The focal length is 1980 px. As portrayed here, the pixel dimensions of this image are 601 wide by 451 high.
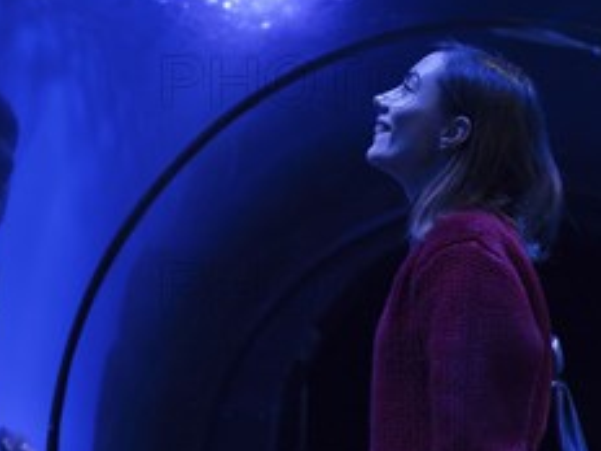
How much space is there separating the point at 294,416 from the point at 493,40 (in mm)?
4415

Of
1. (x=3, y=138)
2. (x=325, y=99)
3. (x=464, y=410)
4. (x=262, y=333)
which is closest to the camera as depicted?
(x=464, y=410)

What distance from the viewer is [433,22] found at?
13436mm

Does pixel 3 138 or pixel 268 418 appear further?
pixel 268 418

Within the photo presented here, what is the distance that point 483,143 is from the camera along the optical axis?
14.4 feet

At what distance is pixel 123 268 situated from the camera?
1363 centimetres

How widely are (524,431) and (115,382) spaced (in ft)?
34.3

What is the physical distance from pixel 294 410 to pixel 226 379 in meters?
0.81

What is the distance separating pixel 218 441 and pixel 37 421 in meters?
3.96

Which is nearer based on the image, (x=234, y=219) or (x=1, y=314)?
(x=1, y=314)

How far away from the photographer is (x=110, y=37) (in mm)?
11558

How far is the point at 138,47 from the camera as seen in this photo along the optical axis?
39.2ft

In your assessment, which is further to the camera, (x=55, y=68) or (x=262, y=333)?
(x=262, y=333)

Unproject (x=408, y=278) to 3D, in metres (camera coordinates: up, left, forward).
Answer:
(-0.11, -0.23, 4.19)

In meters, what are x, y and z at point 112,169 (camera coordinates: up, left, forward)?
(0.36, 1.19, 12.71)

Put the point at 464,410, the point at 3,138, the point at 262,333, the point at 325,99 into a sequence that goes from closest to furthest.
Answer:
the point at 464,410 < the point at 3,138 < the point at 325,99 < the point at 262,333

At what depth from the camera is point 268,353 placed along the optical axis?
16.7 metres

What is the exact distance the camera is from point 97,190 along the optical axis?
41.6ft

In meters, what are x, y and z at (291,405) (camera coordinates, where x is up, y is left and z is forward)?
(-1.52, 0.07, 16.91)

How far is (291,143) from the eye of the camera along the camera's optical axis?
14.6m

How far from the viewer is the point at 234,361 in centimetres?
1655

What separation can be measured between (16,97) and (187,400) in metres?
5.47

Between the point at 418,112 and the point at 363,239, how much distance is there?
481 inches
